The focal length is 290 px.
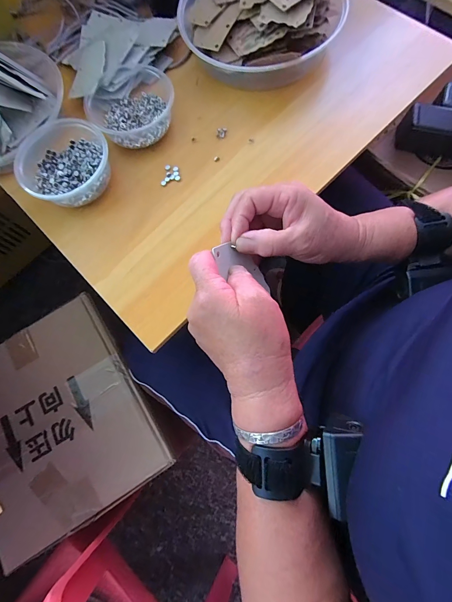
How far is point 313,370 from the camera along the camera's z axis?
333 millimetres

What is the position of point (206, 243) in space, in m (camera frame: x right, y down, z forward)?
(-0.023, -0.069, 0.345)

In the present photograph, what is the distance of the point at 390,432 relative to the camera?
17.9cm

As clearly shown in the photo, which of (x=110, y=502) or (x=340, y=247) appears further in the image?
(x=110, y=502)

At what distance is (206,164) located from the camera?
1.249 feet

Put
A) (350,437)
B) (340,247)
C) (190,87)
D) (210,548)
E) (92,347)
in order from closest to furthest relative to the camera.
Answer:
(350,437), (340,247), (190,87), (92,347), (210,548)

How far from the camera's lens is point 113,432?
1.442 ft

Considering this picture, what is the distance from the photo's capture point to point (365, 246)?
0.27m

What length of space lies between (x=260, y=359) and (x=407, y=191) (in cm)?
47.4

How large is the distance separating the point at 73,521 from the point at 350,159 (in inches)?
25.02

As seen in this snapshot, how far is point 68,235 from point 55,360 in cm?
22.2

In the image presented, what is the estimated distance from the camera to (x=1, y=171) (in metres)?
0.38

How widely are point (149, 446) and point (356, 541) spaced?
0.33m

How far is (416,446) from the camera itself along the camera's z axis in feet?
0.52

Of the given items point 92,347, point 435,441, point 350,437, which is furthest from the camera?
point 92,347

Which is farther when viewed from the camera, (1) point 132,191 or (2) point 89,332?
(2) point 89,332

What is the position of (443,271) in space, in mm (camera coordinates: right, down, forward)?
(226, -31, 298)

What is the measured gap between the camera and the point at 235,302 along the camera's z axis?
0.21m

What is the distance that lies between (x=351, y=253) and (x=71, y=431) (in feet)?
1.52

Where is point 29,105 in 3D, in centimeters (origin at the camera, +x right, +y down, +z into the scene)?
(-25.4, -25.4, 37.2)

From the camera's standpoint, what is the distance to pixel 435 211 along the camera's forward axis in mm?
282

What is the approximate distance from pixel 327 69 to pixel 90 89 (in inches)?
12.87

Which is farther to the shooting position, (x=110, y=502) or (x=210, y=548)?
(x=210, y=548)
